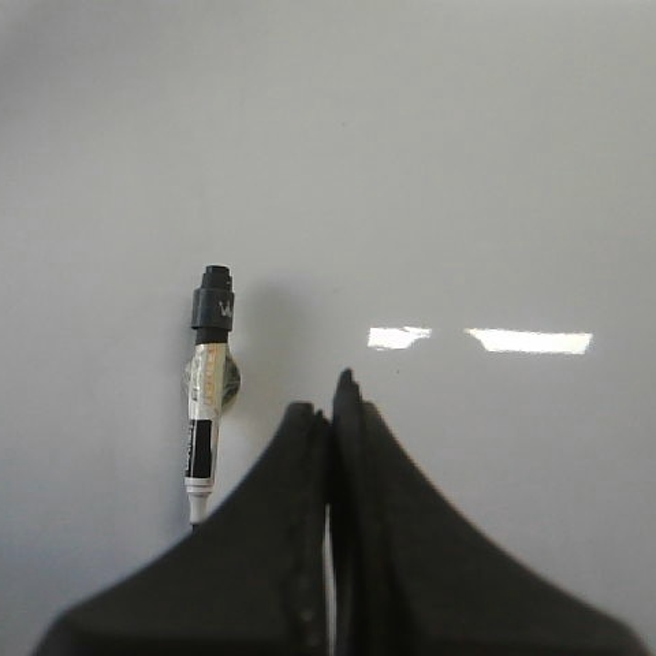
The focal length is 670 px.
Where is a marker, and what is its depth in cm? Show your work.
Pixel: (213, 297)
Opposite edges: (188, 393), (222, 396)
Span in the image = sqrt((222 - 188)^2 + (396 - 393)^2) = 34 px
True span: about 1.8 cm
Distance from the camera = focal length * true span / span in the image = 670 * 1.8 / 34 = 35.5 cm
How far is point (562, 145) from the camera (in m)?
0.392
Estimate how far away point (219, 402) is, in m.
0.349
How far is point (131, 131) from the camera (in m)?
0.387
